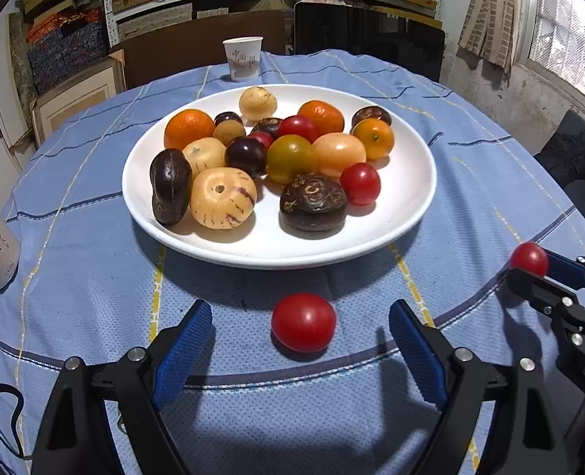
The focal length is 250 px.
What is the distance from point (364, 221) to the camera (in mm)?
164

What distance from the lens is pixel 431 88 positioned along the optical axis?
1.324ft

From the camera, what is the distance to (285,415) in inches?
3.89

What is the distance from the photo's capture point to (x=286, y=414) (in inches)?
3.90

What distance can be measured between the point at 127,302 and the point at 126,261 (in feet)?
0.11

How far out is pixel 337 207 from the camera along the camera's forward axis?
14.6 centimetres

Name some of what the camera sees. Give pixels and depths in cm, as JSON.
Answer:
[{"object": "kumquat", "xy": [374, 137], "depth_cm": 18.6}, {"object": "greenish tomato", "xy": [290, 159], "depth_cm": 16.4}, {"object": "white plate", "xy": [401, 229], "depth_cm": 12.4}, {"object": "blue checked tablecloth", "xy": [262, 436], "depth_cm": 9.1}, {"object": "small red tomato", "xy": [360, 183], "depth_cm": 15.7}, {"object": "paper cup", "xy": [242, 58], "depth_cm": 35.3}]

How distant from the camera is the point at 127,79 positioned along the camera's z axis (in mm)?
854

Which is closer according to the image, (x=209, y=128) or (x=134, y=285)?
(x=134, y=285)

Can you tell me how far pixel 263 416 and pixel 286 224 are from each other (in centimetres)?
11.3

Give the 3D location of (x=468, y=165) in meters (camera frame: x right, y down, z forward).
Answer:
(0.204, -0.084, 0.230)

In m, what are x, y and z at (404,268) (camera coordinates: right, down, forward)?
(0.073, 0.020, 0.152)

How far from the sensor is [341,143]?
17.7 centimetres

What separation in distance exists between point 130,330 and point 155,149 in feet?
0.52

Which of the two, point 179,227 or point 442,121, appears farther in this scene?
point 442,121

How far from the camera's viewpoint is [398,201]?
17.0 centimetres

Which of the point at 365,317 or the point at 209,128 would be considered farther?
the point at 209,128

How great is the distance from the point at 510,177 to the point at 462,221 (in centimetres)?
16.3
